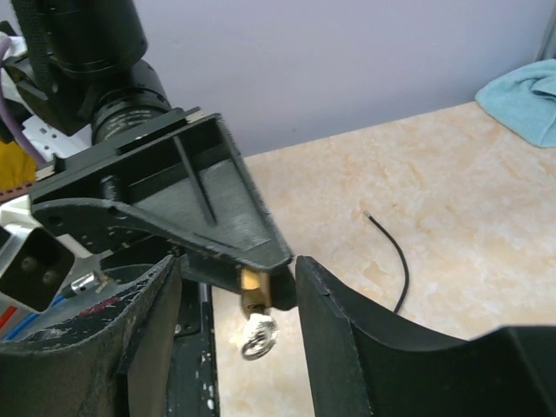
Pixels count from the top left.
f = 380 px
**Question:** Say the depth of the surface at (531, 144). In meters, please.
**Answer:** approximately 0.676 meters

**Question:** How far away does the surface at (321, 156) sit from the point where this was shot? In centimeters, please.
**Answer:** approximately 73.8 centimeters

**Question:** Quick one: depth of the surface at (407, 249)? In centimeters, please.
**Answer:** approximately 57.4 centimeters

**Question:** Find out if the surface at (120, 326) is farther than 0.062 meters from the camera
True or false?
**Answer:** true

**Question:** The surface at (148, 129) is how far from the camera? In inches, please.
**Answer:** approximately 7.4 inches

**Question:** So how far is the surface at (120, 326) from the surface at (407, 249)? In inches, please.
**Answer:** approximately 21.5 inches

